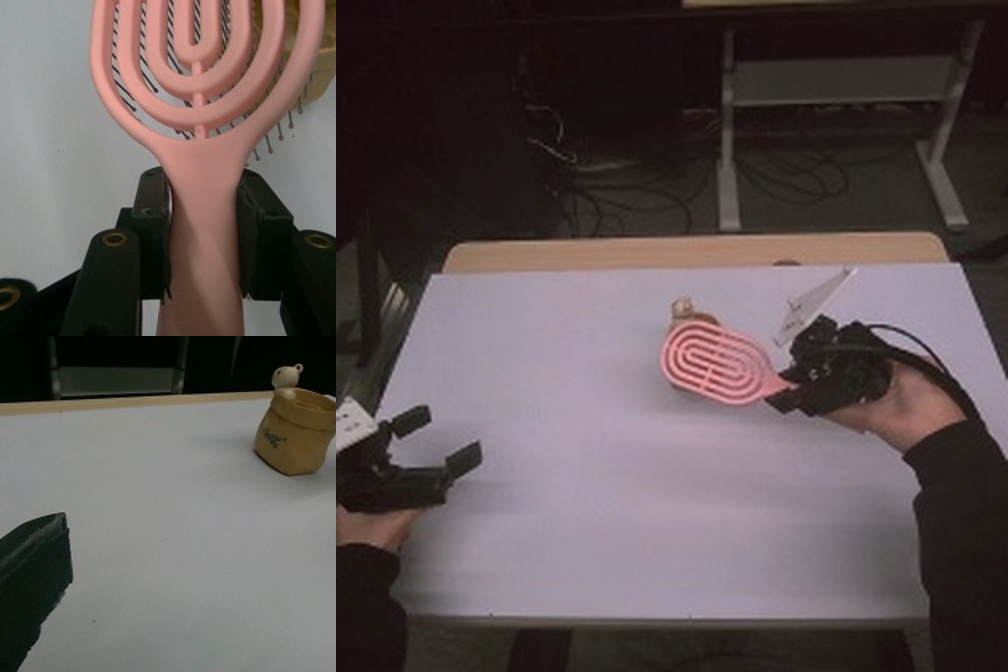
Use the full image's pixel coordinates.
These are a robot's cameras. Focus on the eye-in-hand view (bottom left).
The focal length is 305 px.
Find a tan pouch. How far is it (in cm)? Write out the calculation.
Position in the image: (300, 430)
Edge pixels: (268, 409), (332, 437)
Apparent size = √((332 − 268)² + (437 − 409)²) = 70 px
True size ≈ 7.5 cm
Distance from the camera = focal length × true size ÷ apparent size = 305 × 7.5 ÷ 70 = 32.7 cm
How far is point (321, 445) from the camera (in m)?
0.327
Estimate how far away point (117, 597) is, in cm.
18.8
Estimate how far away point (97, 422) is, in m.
0.379
